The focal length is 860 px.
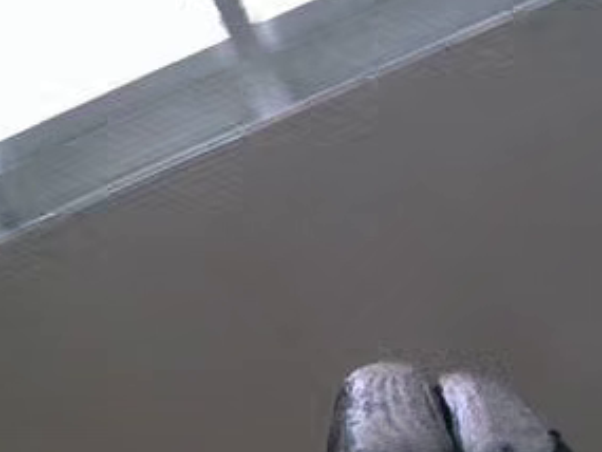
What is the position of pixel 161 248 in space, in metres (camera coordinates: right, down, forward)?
(-0.063, 0.011, 0.400)

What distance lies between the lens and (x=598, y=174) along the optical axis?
0.391 m

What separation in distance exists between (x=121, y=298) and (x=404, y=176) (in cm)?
14.2

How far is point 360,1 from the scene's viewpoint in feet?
1.531

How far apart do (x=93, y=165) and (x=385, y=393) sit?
0.414 meters

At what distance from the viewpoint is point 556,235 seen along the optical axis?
0.394 meters

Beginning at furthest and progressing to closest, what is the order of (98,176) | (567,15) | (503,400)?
(98,176) → (567,15) → (503,400)

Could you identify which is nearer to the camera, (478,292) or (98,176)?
(478,292)

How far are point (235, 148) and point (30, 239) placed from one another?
10.2cm

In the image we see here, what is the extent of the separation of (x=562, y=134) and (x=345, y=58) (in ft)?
0.426

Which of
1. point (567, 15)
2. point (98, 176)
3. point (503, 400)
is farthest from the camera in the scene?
point (98, 176)

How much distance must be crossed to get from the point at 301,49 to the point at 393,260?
0.136 metres

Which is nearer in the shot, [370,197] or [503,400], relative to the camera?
[503,400]

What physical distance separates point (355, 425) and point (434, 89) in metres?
0.327

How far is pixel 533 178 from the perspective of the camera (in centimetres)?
39.2

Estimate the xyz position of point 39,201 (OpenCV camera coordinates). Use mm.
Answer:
(-140, -12, 478)

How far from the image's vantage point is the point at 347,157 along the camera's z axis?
39.4cm

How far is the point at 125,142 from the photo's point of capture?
47.5cm

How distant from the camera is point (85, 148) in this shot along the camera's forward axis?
0.477m

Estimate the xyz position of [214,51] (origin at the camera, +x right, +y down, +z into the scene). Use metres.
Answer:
(-0.045, -0.092, 0.475)

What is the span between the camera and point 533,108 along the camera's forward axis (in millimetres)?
389

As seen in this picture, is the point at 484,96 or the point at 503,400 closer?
the point at 503,400

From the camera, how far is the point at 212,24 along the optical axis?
0.481 meters
